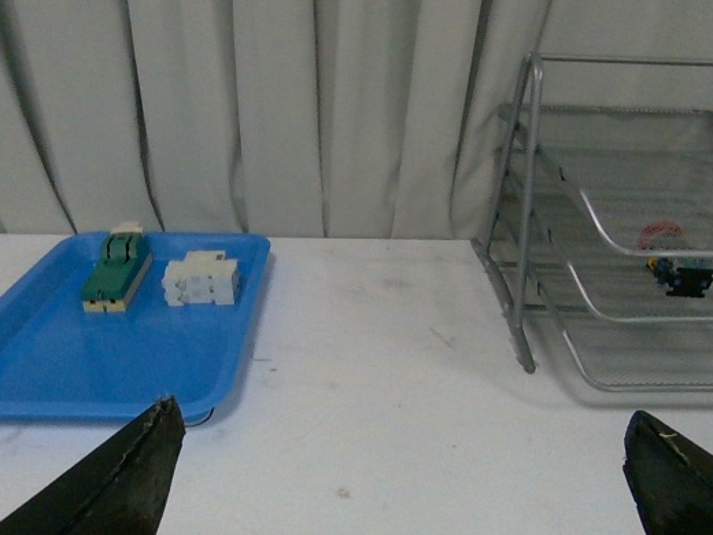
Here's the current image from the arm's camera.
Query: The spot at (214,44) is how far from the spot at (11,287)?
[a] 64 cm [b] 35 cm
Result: [b]
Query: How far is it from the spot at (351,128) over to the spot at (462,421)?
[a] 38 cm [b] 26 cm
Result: [a]
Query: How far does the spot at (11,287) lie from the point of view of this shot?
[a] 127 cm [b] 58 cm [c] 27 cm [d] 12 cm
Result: [b]
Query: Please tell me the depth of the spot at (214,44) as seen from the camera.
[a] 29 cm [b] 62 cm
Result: [b]
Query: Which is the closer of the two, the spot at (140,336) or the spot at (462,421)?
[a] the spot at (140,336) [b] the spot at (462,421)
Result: [b]
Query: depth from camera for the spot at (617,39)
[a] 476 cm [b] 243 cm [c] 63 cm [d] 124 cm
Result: [c]
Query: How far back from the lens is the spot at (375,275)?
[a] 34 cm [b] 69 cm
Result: [b]
